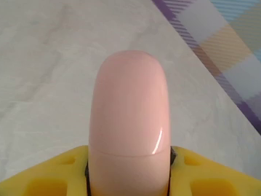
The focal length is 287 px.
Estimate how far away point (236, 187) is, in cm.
6.8
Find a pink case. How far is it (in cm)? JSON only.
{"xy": [128, 129], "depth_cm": 6.2}
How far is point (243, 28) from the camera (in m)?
0.634
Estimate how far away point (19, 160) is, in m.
0.279
